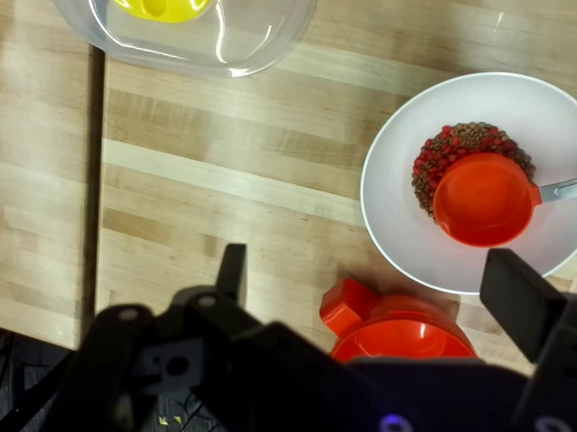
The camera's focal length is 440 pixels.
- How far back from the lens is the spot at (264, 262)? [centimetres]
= 47.3
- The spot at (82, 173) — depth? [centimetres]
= 48.0
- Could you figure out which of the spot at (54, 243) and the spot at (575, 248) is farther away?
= spot at (54, 243)
